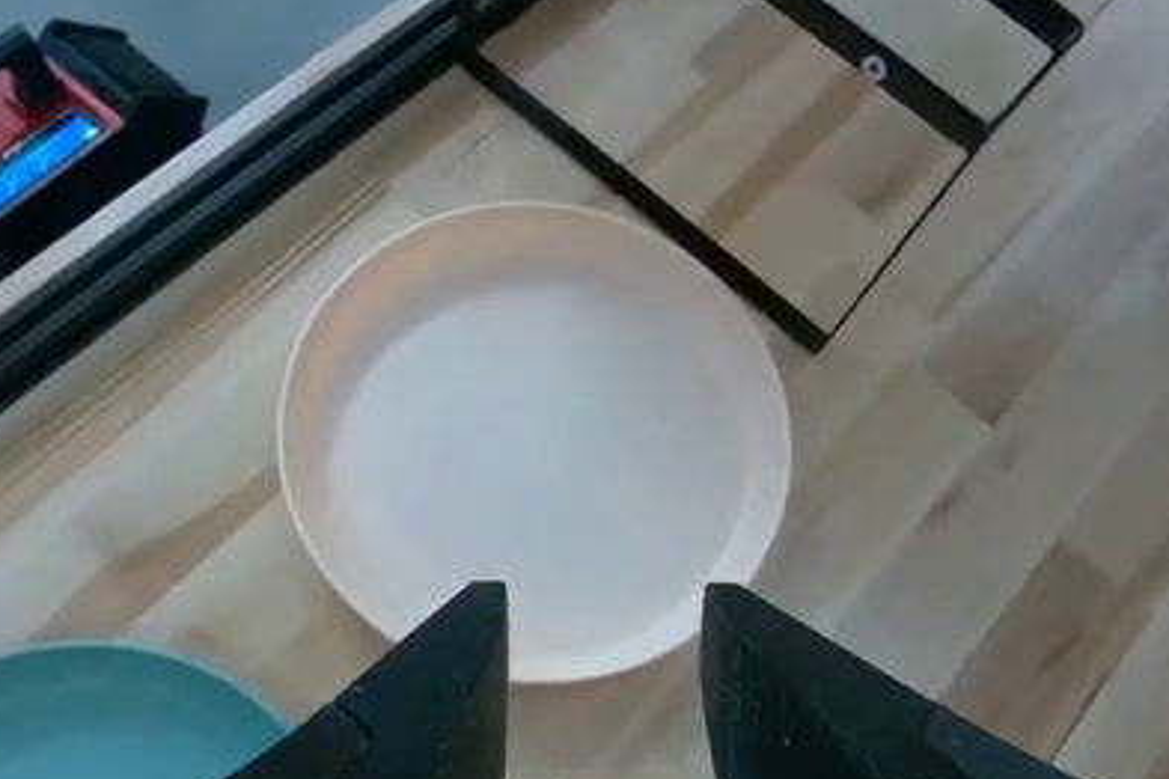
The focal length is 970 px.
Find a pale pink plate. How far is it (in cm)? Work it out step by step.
Pixel: (533, 405)
Endpoints: (292, 355), (777, 520)
Size in pixels = √((777 − 292)² + (520 − 355)²) = 512 px
Physical size ≈ 18.6 cm
Distance from the camera = focal length × physical size ÷ size in pixels = 970 × 18.6 ÷ 512 = 35.2 cm
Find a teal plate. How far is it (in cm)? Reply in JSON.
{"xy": [84, 723], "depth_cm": 31.7}
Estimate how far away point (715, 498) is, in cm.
36.4
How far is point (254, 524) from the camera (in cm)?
34.9
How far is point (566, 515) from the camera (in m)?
0.358
